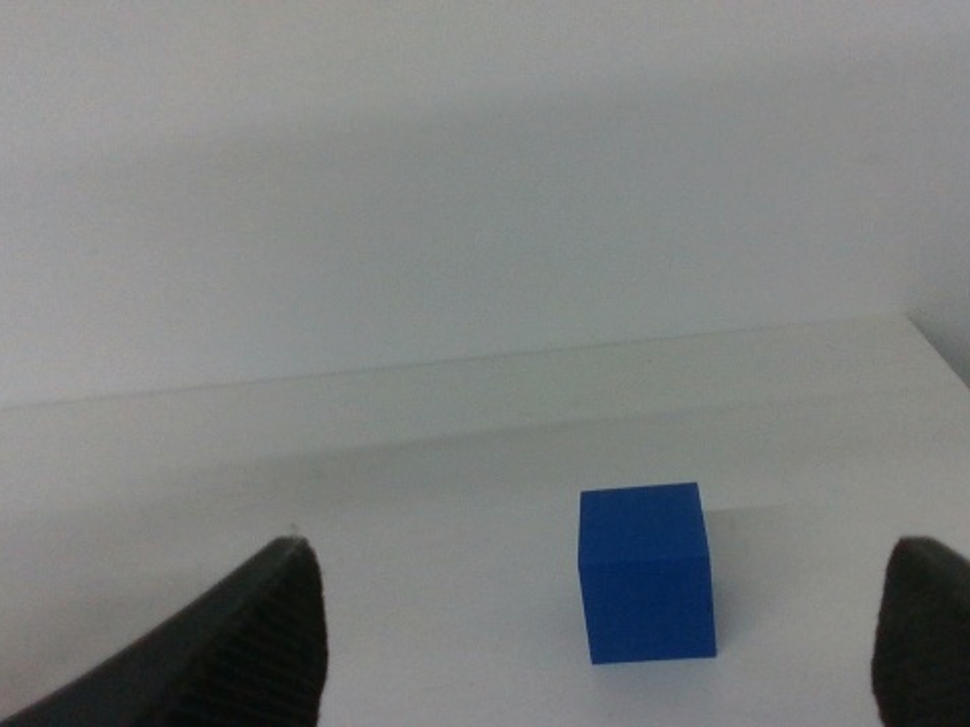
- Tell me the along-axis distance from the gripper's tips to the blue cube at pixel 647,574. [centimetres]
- About 19.2 centimetres.
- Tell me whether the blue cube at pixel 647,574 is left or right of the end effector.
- Right.
